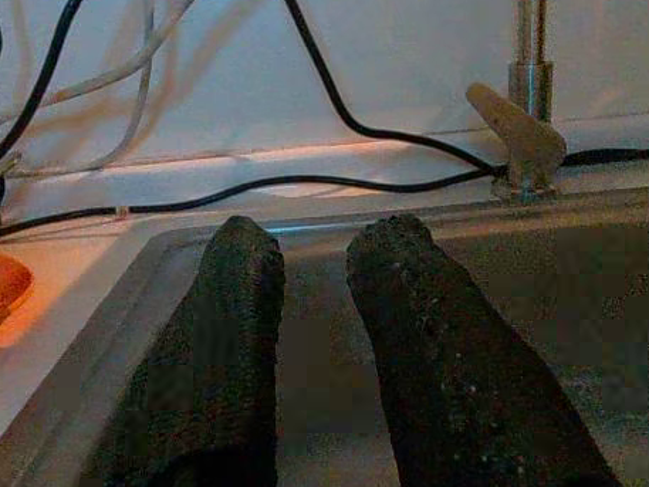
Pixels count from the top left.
Give me the depth of the faucet at (528,23). 355 mm.
What distance separates the faucet at (528,23) from the surface at (74,91)? 298 mm.
Distance, the surface at (237,267) to the surface at (608,22)? 405 mm.
Camera distance of the surface at (237,267)? 81 mm.
